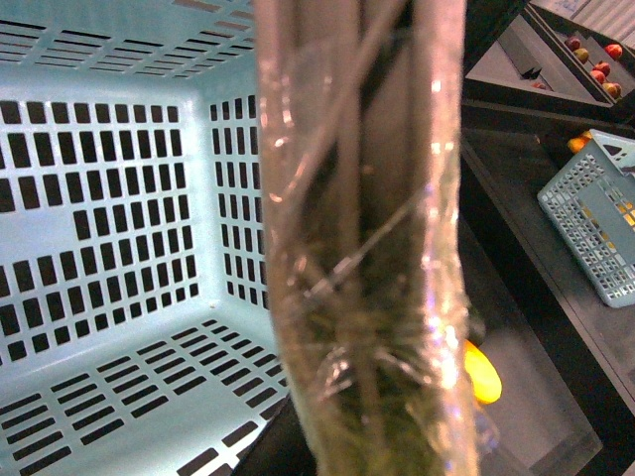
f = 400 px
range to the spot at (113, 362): 30 cm
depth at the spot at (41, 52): 22 cm
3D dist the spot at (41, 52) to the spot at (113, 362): 22 cm
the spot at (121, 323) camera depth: 32 cm
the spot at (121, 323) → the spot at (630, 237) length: 100 cm
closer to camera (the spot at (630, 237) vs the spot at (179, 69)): the spot at (179, 69)
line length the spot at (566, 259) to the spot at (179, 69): 99 cm
